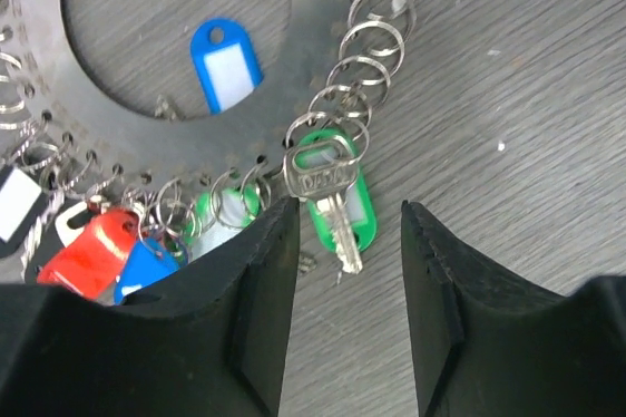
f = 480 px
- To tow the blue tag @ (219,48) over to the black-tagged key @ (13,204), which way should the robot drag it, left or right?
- left
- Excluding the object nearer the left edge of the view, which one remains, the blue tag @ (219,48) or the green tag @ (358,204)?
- the green tag
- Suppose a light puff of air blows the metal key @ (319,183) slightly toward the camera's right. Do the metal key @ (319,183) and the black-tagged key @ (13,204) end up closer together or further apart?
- further apart
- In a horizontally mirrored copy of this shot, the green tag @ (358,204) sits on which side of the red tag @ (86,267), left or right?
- left
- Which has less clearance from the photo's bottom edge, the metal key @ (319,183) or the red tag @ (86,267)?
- the red tag
